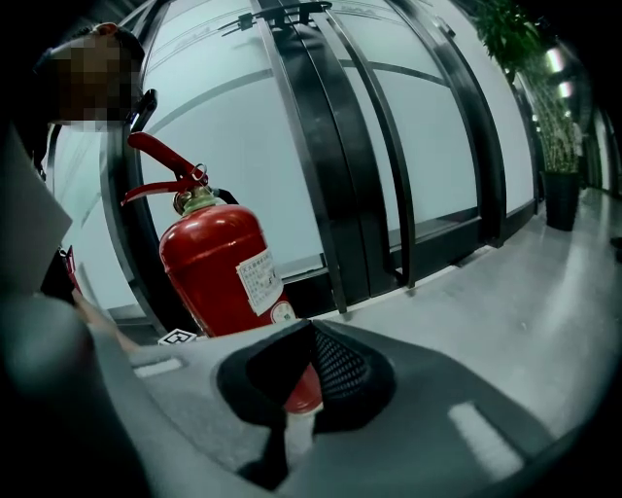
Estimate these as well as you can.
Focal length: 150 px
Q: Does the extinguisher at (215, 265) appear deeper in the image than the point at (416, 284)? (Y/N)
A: N
